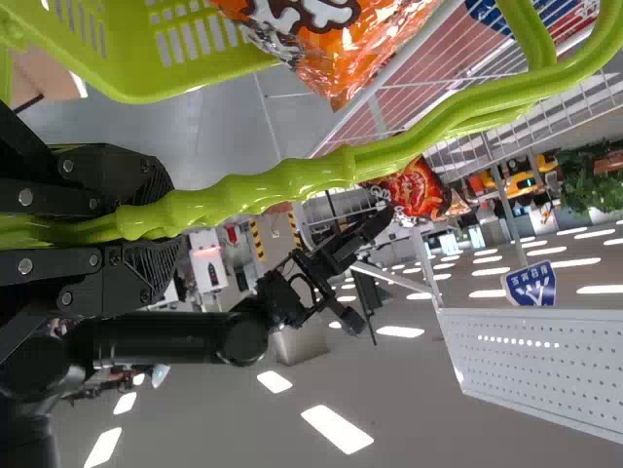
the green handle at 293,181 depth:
140 mm
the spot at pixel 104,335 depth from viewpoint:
483 mm
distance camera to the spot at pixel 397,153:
141 mm
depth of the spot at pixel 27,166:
128 mm
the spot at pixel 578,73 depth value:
135 mm
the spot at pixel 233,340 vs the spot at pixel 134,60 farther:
the spot at pixel 233,340
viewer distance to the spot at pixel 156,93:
318 mm
